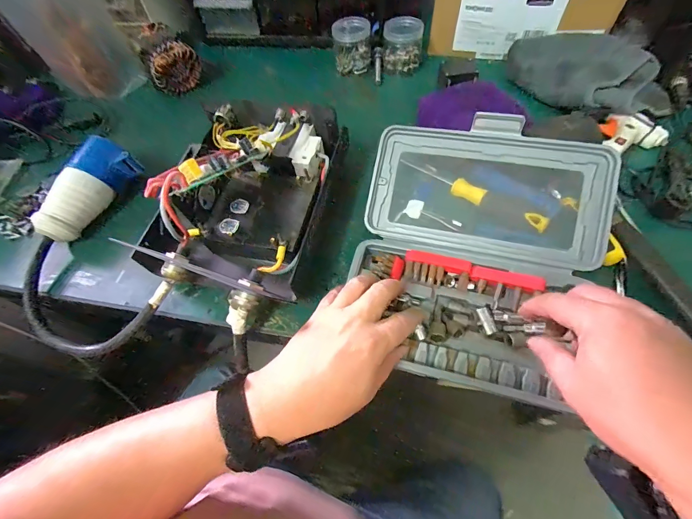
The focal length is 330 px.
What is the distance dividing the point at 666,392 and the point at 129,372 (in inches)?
17.24

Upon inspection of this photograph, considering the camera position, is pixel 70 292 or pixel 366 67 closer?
pixel 70 292

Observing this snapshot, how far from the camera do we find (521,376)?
0.935 feet

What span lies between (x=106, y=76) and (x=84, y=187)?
14.38 inches

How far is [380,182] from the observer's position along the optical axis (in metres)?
0.38

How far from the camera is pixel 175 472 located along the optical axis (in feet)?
0.76

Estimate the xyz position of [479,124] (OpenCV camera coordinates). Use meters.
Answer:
(0.141, -0.143, 0.349)

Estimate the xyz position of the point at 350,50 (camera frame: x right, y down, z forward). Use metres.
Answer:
(0.008, -0.350, 0.554)

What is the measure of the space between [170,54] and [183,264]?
39.3 cm

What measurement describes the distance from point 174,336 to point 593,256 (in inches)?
17.49

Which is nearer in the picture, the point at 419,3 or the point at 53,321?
the point at 53,321

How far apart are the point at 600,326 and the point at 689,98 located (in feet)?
1.63

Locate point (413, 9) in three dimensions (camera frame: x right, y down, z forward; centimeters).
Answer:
(11.4, -42.0, 55.4)

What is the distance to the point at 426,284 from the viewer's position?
0.33 meters

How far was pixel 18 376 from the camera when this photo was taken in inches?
26.11

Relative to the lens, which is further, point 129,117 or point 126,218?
point 129,117

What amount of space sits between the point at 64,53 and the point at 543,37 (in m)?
0.77

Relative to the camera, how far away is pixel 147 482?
22.4 cm

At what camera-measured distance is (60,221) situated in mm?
396

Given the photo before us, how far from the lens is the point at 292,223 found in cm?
35.3

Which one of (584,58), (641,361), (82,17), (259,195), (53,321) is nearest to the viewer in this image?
(641,361)

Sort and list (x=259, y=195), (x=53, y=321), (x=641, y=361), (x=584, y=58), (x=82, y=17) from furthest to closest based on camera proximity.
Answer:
1. (x=82, y=17)
2. (x=584, y=58)
3. (x=53, y=321)
4. (x=259, y=195)
5. (x=641, y=361)

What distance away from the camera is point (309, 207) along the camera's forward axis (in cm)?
35.8
